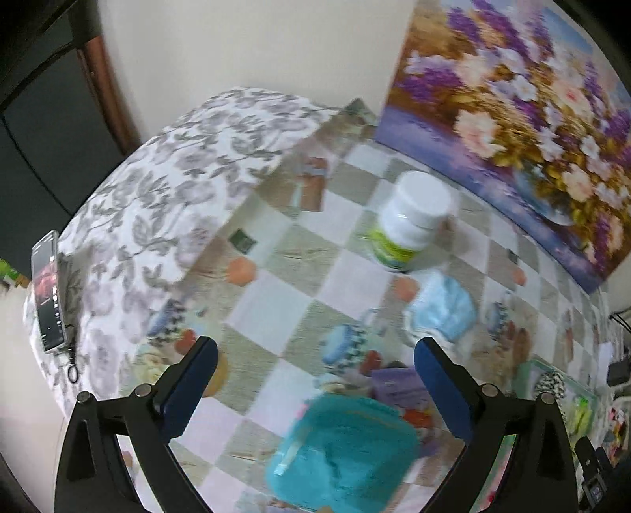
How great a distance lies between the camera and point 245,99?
41.3 centimetres

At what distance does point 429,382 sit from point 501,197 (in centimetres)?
38.1

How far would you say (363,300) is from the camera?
244mm

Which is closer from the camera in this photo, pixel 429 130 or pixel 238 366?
pixel 238 366

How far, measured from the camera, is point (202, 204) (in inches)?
11.22

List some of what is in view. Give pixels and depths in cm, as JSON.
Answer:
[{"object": "teal pouch", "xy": [342, 446], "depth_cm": 11.1}]

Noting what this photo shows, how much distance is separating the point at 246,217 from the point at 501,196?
398 millimetres

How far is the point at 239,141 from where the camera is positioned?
0.344 meters

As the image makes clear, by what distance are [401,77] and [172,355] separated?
462 mm

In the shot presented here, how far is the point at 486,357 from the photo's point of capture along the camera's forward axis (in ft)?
0.725

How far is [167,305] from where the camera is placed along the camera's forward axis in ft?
0.669

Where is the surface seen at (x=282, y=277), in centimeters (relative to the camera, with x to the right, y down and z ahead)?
(-3.2, 0.6, 24.6)

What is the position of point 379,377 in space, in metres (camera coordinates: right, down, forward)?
(0.059, 0.097, 0.201)

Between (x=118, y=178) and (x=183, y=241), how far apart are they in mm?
241

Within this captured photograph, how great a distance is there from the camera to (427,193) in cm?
17.5

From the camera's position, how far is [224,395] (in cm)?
19.1

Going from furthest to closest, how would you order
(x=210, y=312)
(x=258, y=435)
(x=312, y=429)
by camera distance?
(x=210, y=312) > (x=258, y=435) > (x=312, y=429)

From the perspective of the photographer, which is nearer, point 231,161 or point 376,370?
point 376,370
